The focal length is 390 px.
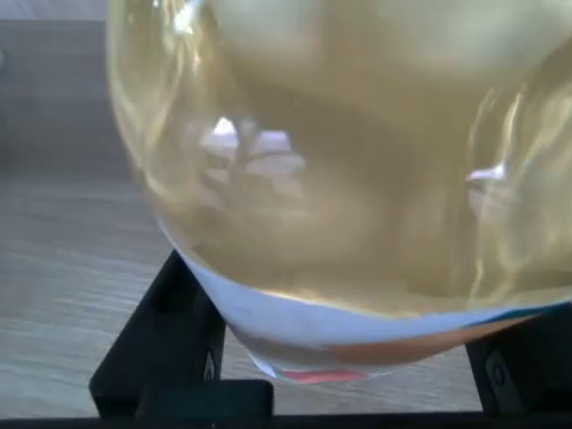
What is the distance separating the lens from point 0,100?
1.285 feet

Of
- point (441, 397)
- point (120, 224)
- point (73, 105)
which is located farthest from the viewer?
point (73, 105)

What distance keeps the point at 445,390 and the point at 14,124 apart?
1.353ft

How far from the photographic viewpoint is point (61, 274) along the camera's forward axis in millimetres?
267

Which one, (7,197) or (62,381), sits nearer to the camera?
(62,381)

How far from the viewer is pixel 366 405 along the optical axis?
206 mm

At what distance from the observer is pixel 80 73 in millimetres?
406

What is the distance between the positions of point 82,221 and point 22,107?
0.173 meters

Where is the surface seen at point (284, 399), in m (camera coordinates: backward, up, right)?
(-0.211, -0.101, -0.001)

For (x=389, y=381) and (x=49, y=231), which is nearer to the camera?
(x=389, y=381)

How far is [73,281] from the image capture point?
0.863ft

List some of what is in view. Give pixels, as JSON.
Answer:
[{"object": "bottle", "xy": [397, 155]}]

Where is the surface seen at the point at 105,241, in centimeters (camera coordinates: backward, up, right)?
(-28.0, -1.9, -12.7)

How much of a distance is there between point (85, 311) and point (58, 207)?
0.096m

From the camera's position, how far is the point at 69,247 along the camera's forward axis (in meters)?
0.280

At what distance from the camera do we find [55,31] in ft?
1.508

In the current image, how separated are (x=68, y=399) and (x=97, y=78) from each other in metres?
0.309

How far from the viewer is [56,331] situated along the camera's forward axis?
0.244 m
